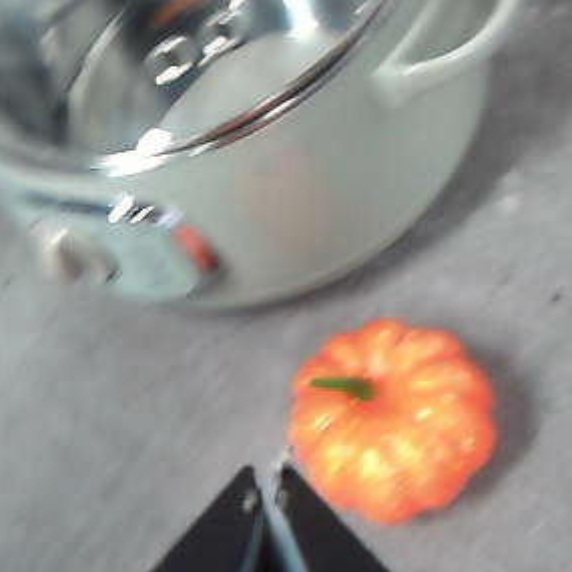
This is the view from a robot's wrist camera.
The true width of the orange pumpkin is 0.082m.
Between the pot and the orange pumpkin, the one that lies farther from the camera is the pot.
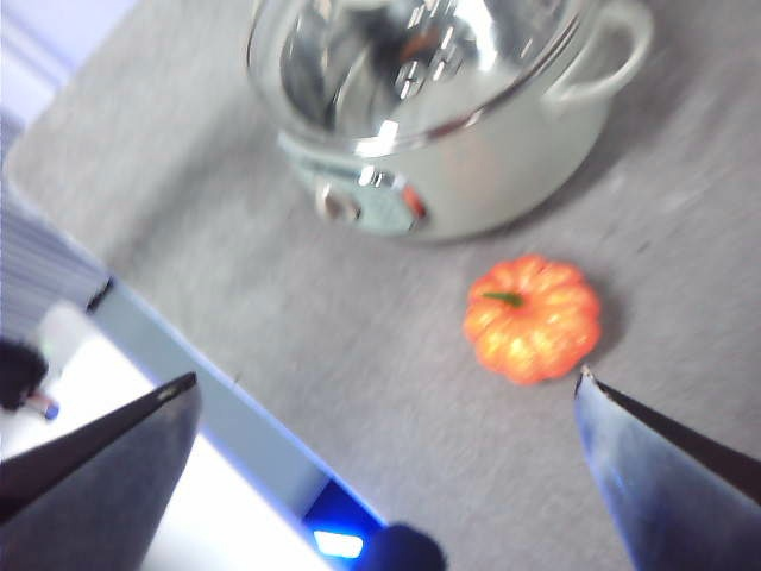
Between the lid and the pot, the one that lies farther from the camera is the lid.
